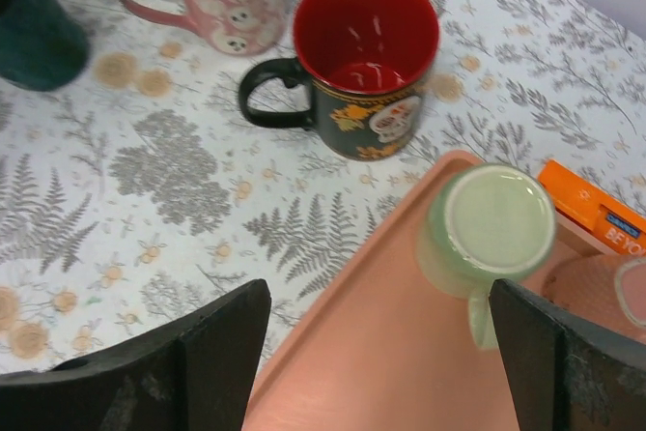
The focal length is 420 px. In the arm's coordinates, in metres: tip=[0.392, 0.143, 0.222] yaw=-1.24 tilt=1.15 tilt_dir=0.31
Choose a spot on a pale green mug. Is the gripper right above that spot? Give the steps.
Pale green mug: pixel (487, 232)
Where the gripper would land: (370, 326)
Error right in the image ≈ 0.072 m
Error up in the image ≈ 0.052 m
Image right, in the arm's axes = (cos(yaw), sin(yaw)) = (cos(-1.24), sin(-1.24)) = (0.325, -0.946)
Image up, in the arm's axes = (-sin(yaw), cos(yaw)) = (0.946, 0.325)
Move = error right × image right + error up × image up = 0.072 × (0.325, -0.946) + 0.052 × (0.946, 0.325) = (0.073, -0.051) m
Target = tip + move = (0.392, 0.143) + (0.073, -0.051) = (0.465, 0.092) m
Distance to move = √(0.073² + (-0.051)²) = 0.089 m
Lined up (within 0.02 m)? 0.089 ≥ 0.02, so no
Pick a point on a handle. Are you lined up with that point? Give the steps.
Handle: pixel (282, 68)
Where the gripper would land: (370, 326)
Error right in the image ≈ -0.064 m
Error up in the image ≈ 0.171 m
Image right, in the arm's axes = (cos(yaw), sin(yaw)) = (cos(-1.24), sin(-1.24)) = (0.325, -0.946)
Image up, in the arm's axes = (-sin(yaw), cos(yaw)) = (0.946, 0.325)
Move = error right × image right + error up × image up = -0.064 × (0.325, -0.946) + 0.171 × (0.946, 0.325) = (0.141, 0.116) m
Target = tip + move = (0.392, 0.143) + (0.141, 0.116) = (0.533, 0.259) m
Distance to move = √(0.141² + 0.116²) = 0.183 m
Lined up (within 0.02 m)? 0.183 ≥ 0.02, so no
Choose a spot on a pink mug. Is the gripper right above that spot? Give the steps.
Pink mug: pixel (239, 24)
Where the gripper would land: (370, 326)
Error right in the image ≈ -0.115 m
Error up in the image ≈ 0.255 m
Image right, in the arm's axes = (cos(yaw), sin(yaw)) = (cos(-1.24), sin(-1.24)) = (0.325, -0.946)
Image up, in the arm's axes = (-sin(yaw), cos(yaw)) = (0.946, 0.325)
Move = error right × image right + error up × image up = -0.115 × (0.325, -0.946) + 0.255 × (0.946, 0.325) = (0.204, 0.192) m
Target = tip + move = (0.392, 0.143) + (0.204, 0.192) = (0.596, 0.335) m
Distance to move = √(0.204² + 0.192²) = 0.280 m
Lined up (within 0.02 m)? 0.280 ≥ 0.02, so no
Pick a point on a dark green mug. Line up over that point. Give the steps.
Dark green mug: pixel (29, 45)
Where the gripper would land: (370, 326)
Error right in the image ≈ -0.285 m
Error up in the image ≈ 0.225 m
Image right, in the arm's axes = (cos(yaw), sin(yaw)) = (cos(-1.24), sin(-1.24)) = (0.325, -0.946)
Image up, in the arm's axes = (-sin(yaw), cos(yaw)) = (0.946, 0.325)
Move = error right × image right + error up × image up = -0.285 × (0.325, -0.946) + 0.225 × (0.946, 0.325) = (0.120, 0.343) m
Target = tip + move = (0.392, 0.143) + (0.120, 0.343) = (0.512, 0.486) m
Distance to move = √(0.120² + 0.343²) = 0.363 m
Lined up to begin with (within 0.02 m)? 0.363 ≥ 0.02, so no
